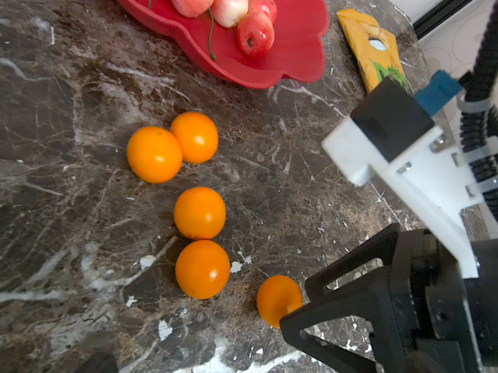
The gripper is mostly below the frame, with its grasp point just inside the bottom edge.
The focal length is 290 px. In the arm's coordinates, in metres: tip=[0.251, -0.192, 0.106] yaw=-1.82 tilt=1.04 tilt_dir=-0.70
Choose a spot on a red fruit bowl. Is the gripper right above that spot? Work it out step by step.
Red fruit bowl: pixel (293, 60)
Where the gripper would land: (155, 359)
Gap right in the image ≈ 0.086 m
Gap up in the image ≈ 0.240 m
Image right, in the arm's axes = (cos(yaw), sin(yaw)) = (cos(-1.82), sin(-1.82)) = (-0.247, -0.969)
Image up, in the arm's axes = (-sin(yaw), cos(yaw)) = (0.969, -0.247)
Move = gap right · image right + gap up · image up = 0.086 · (-0.247, -0.969) + 0.240 · (0.969, -0.247) = (0.211, -0.143) m
Target = tip + move = (0.251, -0.192) + (0.211, -0.143) = (0.462, -0.335) m
Distance to move = √(0.211² + (-0.143)²) = 0.255 m
Lined up (within 0.02 m)? 0.255 ≥ 0.02, so no
